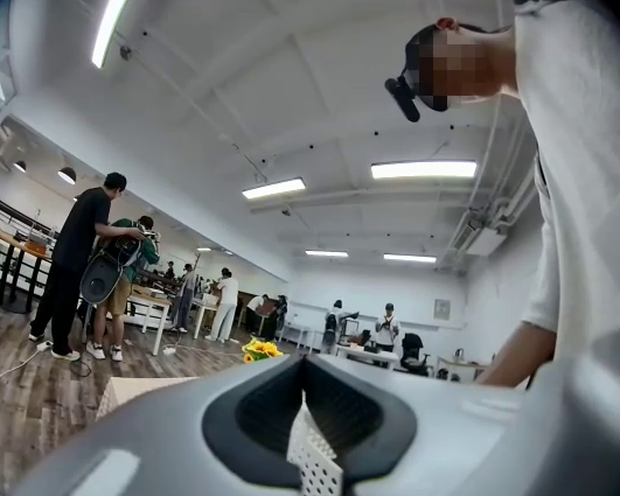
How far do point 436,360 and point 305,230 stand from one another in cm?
494.4

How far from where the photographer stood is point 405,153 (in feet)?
7.95

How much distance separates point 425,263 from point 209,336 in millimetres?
5733

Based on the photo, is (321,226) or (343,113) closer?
(343,113)

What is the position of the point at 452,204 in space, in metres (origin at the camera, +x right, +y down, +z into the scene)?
(2.411, -0.777, 2.564)

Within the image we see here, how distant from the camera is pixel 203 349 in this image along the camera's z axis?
2.49 meters

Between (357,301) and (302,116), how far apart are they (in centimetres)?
451.8

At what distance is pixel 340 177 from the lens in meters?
3.22

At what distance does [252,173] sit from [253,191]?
39.16 inches

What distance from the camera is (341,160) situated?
2.87 m

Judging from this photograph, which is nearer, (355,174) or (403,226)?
(355,174)

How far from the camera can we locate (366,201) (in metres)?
3.18

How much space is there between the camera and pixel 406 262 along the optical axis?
15.421ft

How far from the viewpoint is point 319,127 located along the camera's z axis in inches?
95.19

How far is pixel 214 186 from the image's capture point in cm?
350.5

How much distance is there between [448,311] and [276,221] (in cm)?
536.6

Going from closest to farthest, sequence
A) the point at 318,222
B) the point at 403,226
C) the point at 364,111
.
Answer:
1. the point at 364,111
2. the point at 403,226
3. the point at 318,222

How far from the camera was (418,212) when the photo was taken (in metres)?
3.25

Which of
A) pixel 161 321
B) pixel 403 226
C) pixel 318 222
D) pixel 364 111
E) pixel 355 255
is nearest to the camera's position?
pixel 161 321

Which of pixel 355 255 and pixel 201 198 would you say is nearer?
pixel 201 198

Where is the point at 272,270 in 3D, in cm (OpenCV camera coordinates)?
(-113.0, 66.7, 521.0)

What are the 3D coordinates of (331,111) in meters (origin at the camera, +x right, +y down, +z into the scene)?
(0.311, -1.896, 2.152)

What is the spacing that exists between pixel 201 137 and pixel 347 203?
304.9 cm
